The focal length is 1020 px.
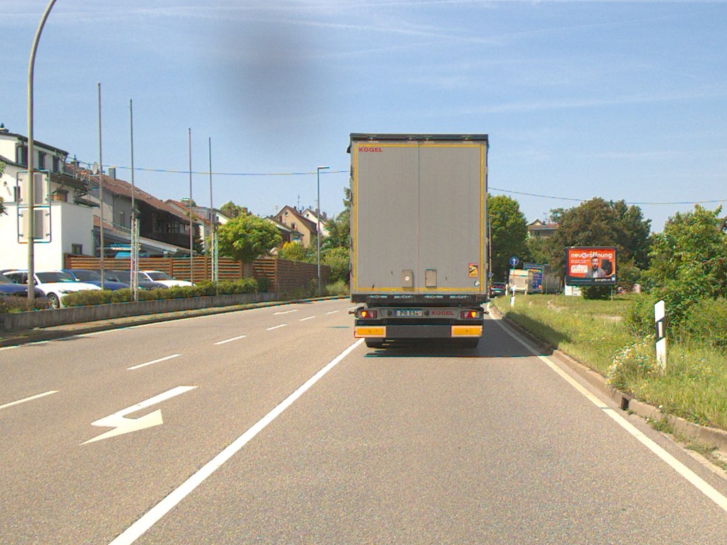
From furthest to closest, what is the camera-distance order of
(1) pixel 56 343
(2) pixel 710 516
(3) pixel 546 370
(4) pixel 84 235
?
(4) pixel 84 235
(1) pixel 56 343
(3) pixel 546 370
(2) pixel 710 516

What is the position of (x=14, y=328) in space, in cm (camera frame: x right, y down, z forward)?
(-845, 132, 2558)

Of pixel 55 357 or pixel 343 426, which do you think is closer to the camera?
pixel 343 426

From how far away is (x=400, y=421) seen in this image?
35.0 feet

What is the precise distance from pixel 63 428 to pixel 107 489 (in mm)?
3108

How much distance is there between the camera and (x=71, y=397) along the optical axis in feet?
42.4

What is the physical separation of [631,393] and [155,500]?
6.65 metres

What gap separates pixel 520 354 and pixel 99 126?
19.7 meters

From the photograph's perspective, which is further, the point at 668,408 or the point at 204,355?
the point at 204,355

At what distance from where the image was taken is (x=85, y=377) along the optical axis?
15344 millimetres

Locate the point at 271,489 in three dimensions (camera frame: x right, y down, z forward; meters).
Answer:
(-0.67, 1.52, 7.52)

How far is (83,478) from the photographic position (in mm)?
7881

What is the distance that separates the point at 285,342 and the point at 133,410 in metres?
11.3

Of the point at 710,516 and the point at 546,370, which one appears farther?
the point at 546,370

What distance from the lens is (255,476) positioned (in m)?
7.82

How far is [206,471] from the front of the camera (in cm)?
799

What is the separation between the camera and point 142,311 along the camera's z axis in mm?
35387

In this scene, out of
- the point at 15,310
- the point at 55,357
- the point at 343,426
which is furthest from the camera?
the point at 15,310

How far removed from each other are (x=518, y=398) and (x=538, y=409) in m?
0.92

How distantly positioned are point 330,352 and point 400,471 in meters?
12.3

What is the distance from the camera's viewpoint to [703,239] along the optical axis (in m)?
28.2

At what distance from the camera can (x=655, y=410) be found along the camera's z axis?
35.1ft

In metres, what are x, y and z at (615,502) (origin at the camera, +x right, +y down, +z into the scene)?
(1.73, 1.51, 6.88)
